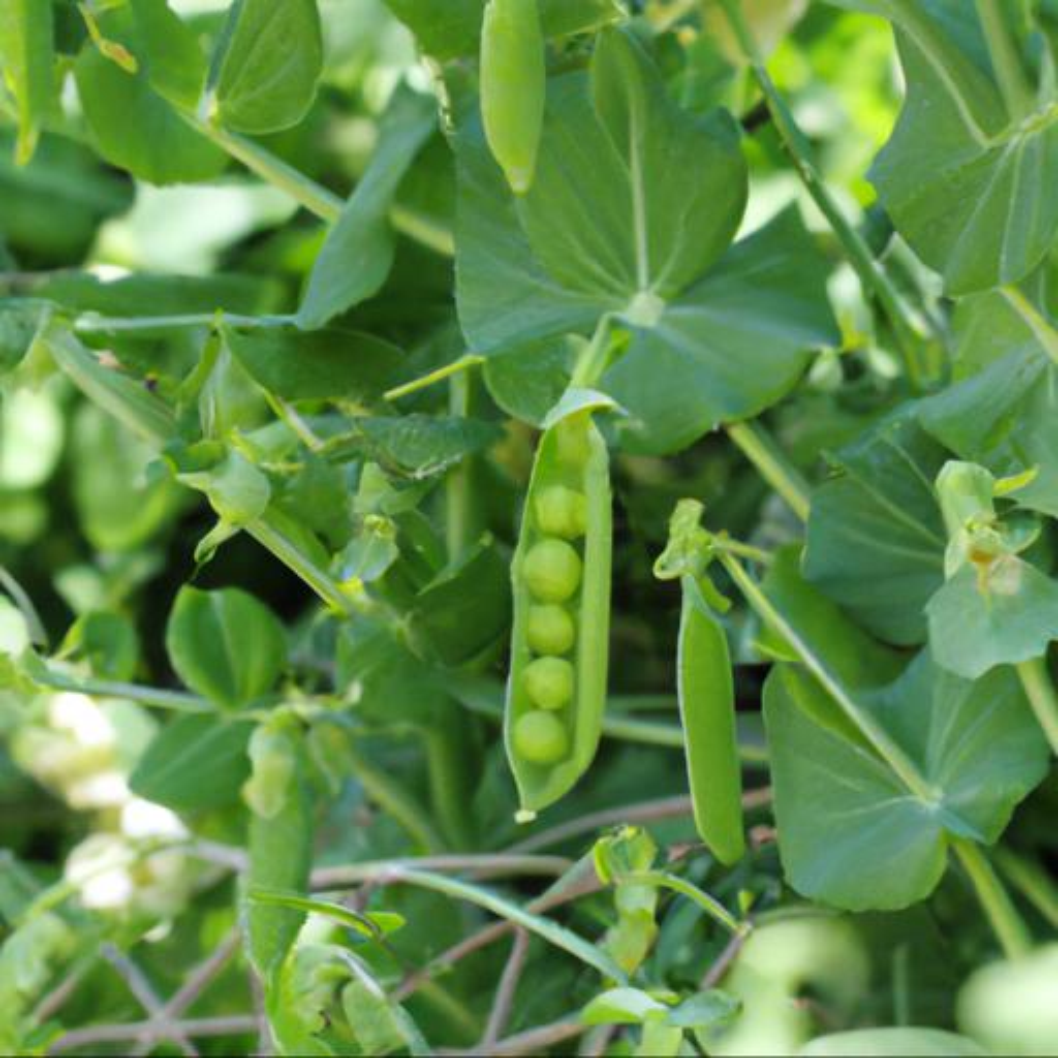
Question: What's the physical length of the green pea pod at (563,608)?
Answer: 0.065 m

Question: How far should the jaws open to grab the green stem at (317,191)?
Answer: 0.005 m

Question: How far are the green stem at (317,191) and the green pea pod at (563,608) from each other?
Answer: 0.102 m

